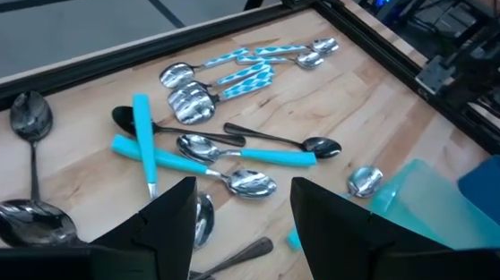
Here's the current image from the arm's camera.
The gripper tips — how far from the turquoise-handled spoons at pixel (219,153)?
25.1 centimetres.
